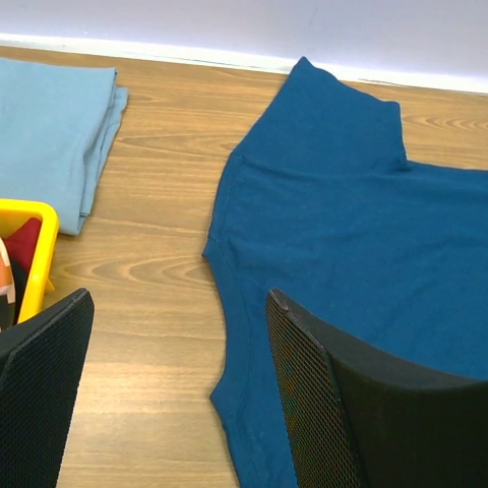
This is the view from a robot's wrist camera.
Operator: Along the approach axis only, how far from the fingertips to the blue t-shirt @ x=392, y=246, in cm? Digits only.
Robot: 20.3
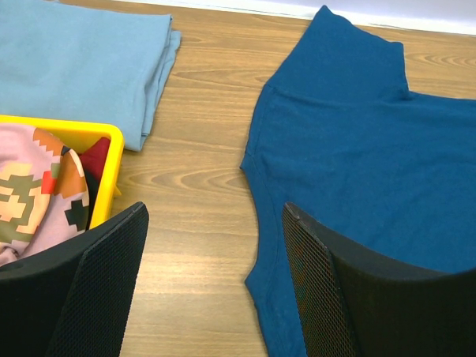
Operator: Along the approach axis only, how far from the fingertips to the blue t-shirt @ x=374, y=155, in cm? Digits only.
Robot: 20.4
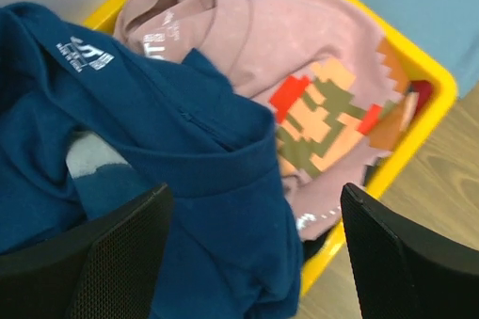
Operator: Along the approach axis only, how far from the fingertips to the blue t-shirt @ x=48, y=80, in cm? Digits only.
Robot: 5.1
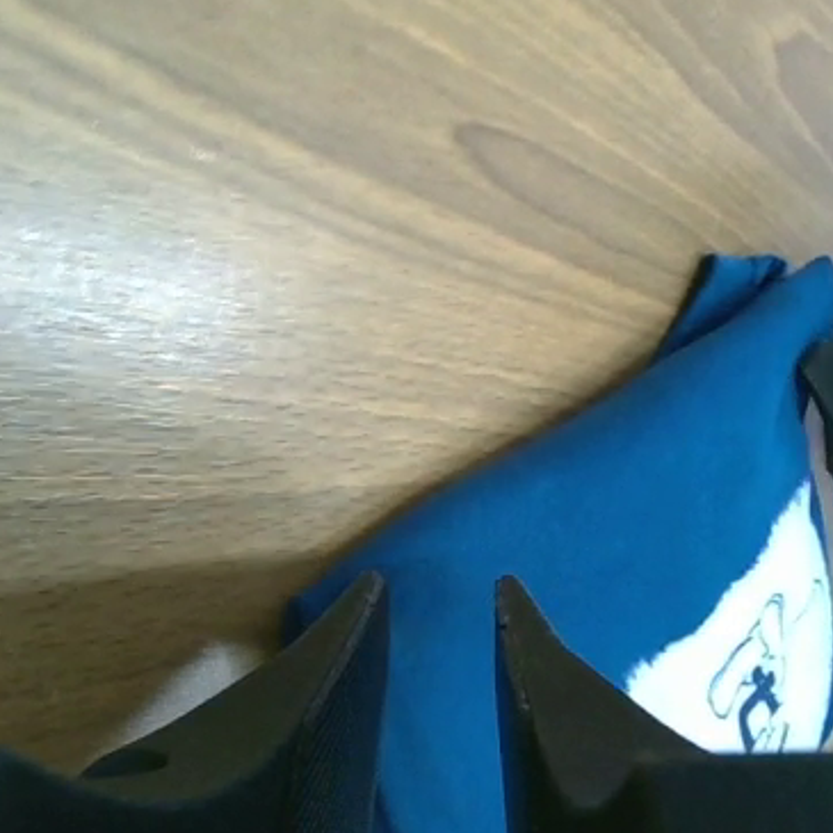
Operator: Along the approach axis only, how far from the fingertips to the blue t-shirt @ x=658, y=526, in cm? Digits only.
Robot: 4.9
